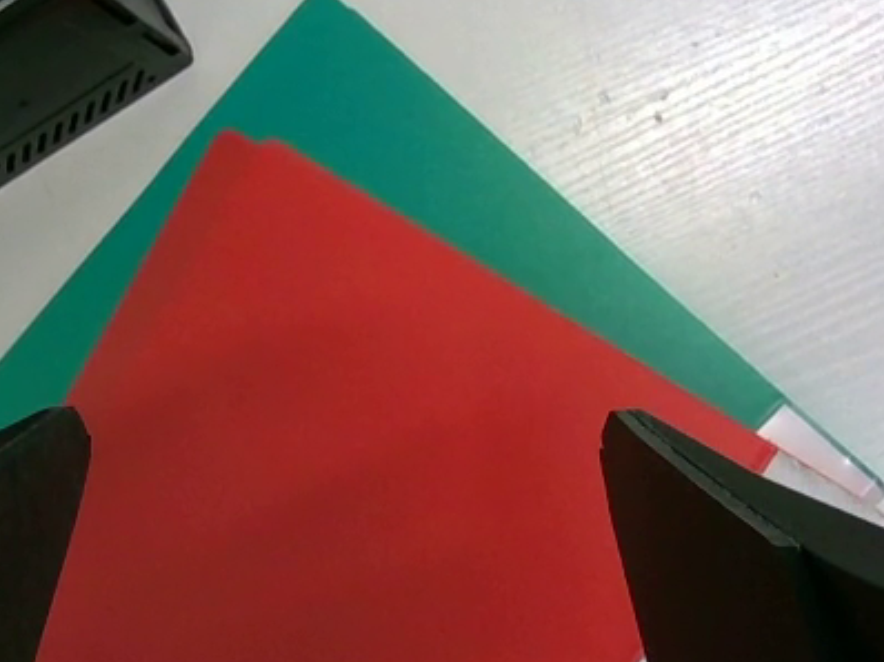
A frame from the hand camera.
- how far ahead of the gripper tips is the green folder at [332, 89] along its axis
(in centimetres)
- Estimated 16.2 centimetres.
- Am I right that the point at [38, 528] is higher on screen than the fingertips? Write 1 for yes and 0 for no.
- 0.
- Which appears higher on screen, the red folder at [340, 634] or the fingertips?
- The fingertips are higher in the 2D image.
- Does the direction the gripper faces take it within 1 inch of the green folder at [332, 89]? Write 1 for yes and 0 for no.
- 0
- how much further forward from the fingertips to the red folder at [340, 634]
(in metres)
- 0.019 metres ahead.
